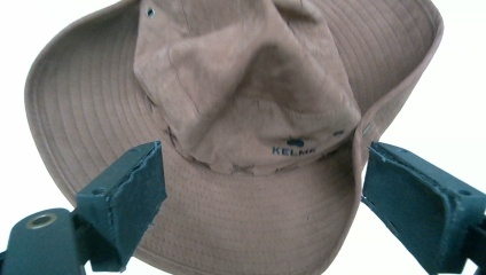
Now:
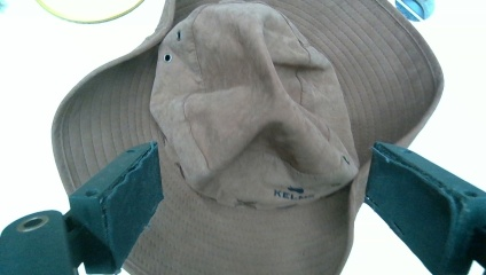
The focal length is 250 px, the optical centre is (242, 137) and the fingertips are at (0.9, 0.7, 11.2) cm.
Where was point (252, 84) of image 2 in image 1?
[242, 18]
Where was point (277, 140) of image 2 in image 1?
[273, 75]
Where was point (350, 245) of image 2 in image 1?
[355, 209]
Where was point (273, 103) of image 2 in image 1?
[265, 24]
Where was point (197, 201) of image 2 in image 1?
[190, 170]
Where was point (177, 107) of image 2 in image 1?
[161, 55]
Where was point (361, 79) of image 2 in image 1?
[355, 37]
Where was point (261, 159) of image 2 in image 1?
[257, 109]
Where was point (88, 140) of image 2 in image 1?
[67, 107]
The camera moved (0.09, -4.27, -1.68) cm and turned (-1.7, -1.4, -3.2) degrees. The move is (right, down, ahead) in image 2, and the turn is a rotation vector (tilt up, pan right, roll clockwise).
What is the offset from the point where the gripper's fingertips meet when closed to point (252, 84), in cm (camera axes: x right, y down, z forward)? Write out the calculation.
In image 1: (242, 18)
Lens distortion: small
Corrected for the turn = (242, 18) rotated by (1.7, 1.4, 3.2) degrees = (255, 9)
Parallax in y = 9 - 84 = -75 px
Pixels from centre = 9 - 137 = -128 px
Depth = (focal length · move down - pixels from centre · move ahead) / parallax = (250 · (-4.27) - (-128) · (-1.68)) / (-75) = (-1067.5 - 215.04) / (-75) = -1282.54 / (-75) = 17.1 cm
Right of the camera = (x - centre x) · depth / focal length = (252 - 242) · 17.1 / 250 = 0.7 cm
Down from the camera = (y - centre y) · depth / focal length = (84 - 137) · 17.1 / 250 = -3.6 cm
From the fingertips = (right, down, depth) - fingertips = (0.7, -3.6, 17.1) - (0.9, 0.7, 11.2) = (-0.2, -4.3, 5.9) cm
Between the fingers? no
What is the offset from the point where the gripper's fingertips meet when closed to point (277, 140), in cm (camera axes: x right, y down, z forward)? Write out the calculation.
In image 1: (273, 75)
Lens distortion: small
Corrected for the turn = (273, 75) rotated by (1.7, 1.4, 3.2) degrees = (283, 69)
Parallax in y = 69 - 140 = -71 px
Pixels from centre = 69 - 137 = -68 px
Depth = (focal length · move down - pixels from centre · move ahead) / parallax = (250 · (-4.27) - (-68) · (-1.68)) / (-71) = (-1067.5 - 114.24) / (-71) = -1181.74 / (-71) = 16.6 cm
Right of the camera = (x - centre x) · depth / focal length = (277 - 242) · 16.6 / 250 = 2.3 cm
Down from the camera = (y - centre y) · depth / focal length = (140 - 137) · 16.6 / 250 = 0.2 cm
From the fingertips = (right, down, depth) - fingertips = (2.3, 0.2, 16.6) - (0.9, 0.7, 11.2) = (1.4, -0.5, 5.4) cm
Between the fingers? no
